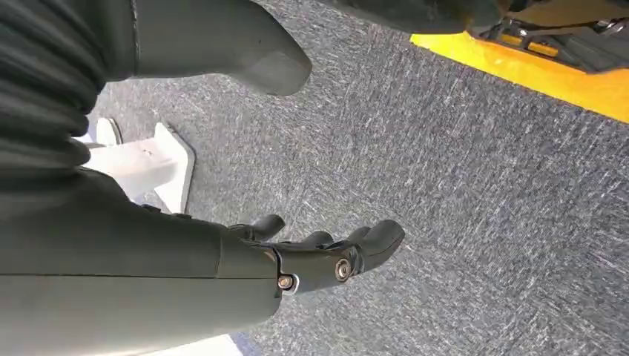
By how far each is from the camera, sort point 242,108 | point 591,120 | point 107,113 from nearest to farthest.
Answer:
point 591,120
point 242,108
point 107,113

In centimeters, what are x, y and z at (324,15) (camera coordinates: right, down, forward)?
(2.0, -34.6, 67.2)

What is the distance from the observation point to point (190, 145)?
1109 mm

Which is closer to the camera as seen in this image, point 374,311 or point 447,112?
point 447,112

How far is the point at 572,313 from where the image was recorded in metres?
0.466

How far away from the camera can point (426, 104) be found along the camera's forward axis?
55.7cm

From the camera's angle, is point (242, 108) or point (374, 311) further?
point (242, 108)

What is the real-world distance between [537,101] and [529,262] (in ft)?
0.796

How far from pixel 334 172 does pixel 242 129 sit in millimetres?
340

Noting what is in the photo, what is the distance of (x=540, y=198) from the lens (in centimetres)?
46.7

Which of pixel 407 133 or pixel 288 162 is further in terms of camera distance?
pixel 288 162

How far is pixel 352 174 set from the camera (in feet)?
2.238

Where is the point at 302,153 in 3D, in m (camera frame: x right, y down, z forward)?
(-0.031, -0.065, 0.771)

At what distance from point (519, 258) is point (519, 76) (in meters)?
0.276

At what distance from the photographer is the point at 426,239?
0.593 metres

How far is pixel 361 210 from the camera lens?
681 mm

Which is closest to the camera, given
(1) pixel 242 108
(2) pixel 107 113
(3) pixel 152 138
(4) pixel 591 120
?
(4) pixel 591 120

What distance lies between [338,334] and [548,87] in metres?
0.668

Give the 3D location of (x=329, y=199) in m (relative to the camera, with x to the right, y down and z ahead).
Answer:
(0.034, 0.043, 0.736)

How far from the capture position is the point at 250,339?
3.475ft

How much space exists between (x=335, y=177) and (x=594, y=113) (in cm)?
44.5

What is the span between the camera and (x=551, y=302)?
0.481 m

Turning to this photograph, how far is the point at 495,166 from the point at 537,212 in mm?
89
